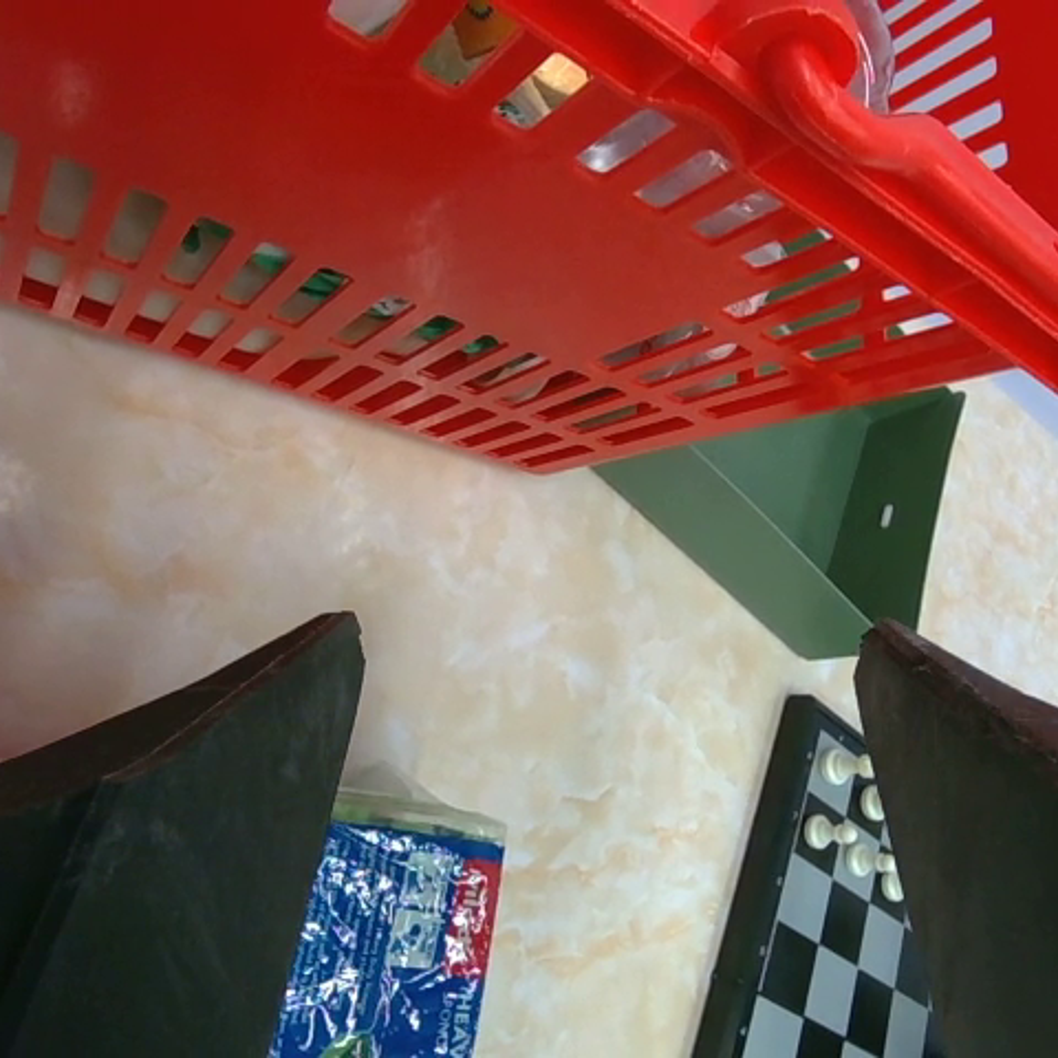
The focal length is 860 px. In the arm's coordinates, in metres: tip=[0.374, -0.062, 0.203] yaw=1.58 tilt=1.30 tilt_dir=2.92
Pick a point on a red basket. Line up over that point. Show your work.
Red basket: at (574, 318)
Where the gripper would land: (253, 735)
Gap right in the image ≈ 0.025 m
Gap up in the image ≈ 0.098 m
Image right, in the arm's axes = (cos(yaw), sin(yaw)) = (cos(1.58), sin(1.58)) = (-0.009, 1.000)
Image up, in the arm's axes = (-sin(yaw), cos(yaw)) = (-1.000, -0.009)
Move = gap right × image right + gap up × image up = 0.025 × (-0.009, 1.000) + 0.098 × (-1.000, -0.009) = (-0.098, 0.024) m
Target = tip + move = (0.374, -0.062) + (-0.098, 0.024) = (0.276, -0.038) m
Length of the move = √((-0.098)² + 0.024²) = 0.101 m
Lined up to begin with (within 0.02 m)? 0.101 ≥ 0.02, so no
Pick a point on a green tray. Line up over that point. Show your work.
Green tray: at (810, 516)
Where the gripper would land: (253, 735)
Gap right in the image ≈ 0.296 m
Gap up in the image ≈ 0.145 m
Image right, in the arm's axes = (cos(yaw), sin(yaw)) = (cos(1.58), sin(1.58)) = (-0.009, 1.000)
Image up, in the arm's axes = (-sin(yaw), cos(yaw)) = (-1.000, -0.009)
Move = gap right × image right + gap up × image up = 0.296 × (-0.009, 1.000) + 0.145 × (-1.000, -0.009) = (-0.148, 0.295) m
Target = tip + move = (0.374, -0.062) + (-0.148, 0.295) = (0.226, 0.233) m
Length of the move = √((-0.148)² + 0.295²) = 0.330 m
Lined up to begin with (within 0.02 m)? 0.330 ≥ 0.02, so no
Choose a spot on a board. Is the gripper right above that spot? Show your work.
Board: at (818, 970)
Where the gripper would land: (253, 735)
Gap right in the image ≈ 0.270 m
Gap up in the image ≈ -0.091 m
Image right, in the arm's axes = (cos(yaw), sin(yaw)) = (cos(1.58), sin(1.58)) = (-0.009, 1.000)
Image up, in the arm's axes = (-sin(yaw), cos(yaw)) = (-1.000, -0.009)
Move = gap right × image right + gap up × image up = 0.270 × (-0.009, 1.000) + (-0.091) × (-1.000, -0.009) = (0.089, 0.271) m
Target = tip + move = (0.374, -0.062) + (0.089, 0.271) = (0.463, 0.209) m
Length of the move = √(0.089² + 0.271²) = 0.285 m
Lined up (within 0.02 m)? 0.285 ≥ 0.02, so no
